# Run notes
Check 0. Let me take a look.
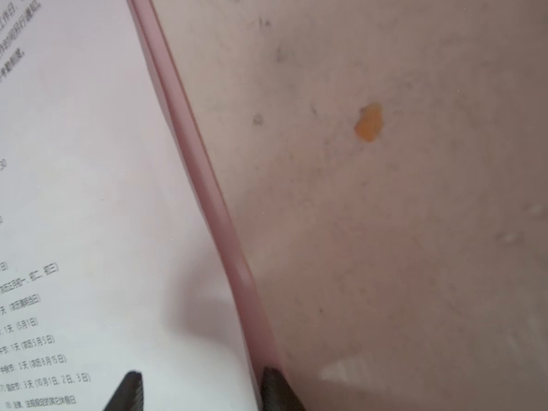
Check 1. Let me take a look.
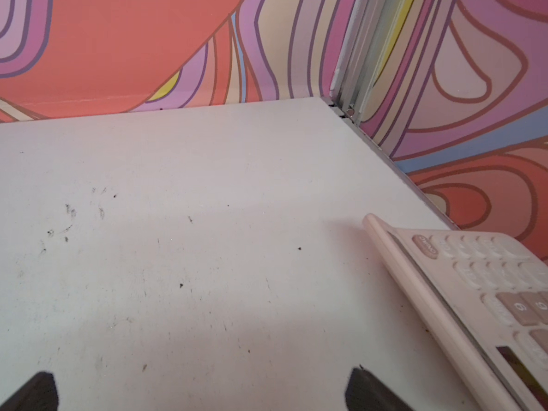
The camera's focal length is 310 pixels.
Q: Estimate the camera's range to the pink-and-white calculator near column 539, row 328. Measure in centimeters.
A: Roughly 20.2 centimeters
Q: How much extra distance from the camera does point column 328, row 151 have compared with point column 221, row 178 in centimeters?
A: Roughly 5.7 centimeters
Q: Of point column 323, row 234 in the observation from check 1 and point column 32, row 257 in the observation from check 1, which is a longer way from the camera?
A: Point column 323, row 234 in the observation from check 1
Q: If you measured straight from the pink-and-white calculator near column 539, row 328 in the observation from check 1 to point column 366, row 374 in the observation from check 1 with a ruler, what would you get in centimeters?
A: Roughly 15.6 centimeters
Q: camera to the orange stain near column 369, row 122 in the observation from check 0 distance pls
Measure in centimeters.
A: Roughly 7.9 centimeters
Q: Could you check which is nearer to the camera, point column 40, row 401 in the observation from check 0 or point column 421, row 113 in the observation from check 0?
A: Point column 421, row 113 in the observation from check 0
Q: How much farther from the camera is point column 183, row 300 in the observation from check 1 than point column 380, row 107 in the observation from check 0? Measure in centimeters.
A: 11.4 centimeters
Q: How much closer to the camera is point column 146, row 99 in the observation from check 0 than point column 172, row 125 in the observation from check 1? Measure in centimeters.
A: 24.9 centimeters
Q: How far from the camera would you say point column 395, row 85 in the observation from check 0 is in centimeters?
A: Roughly 7.7 centimeters
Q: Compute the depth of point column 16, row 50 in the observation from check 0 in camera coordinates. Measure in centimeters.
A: Roughly 10.1 centimeters
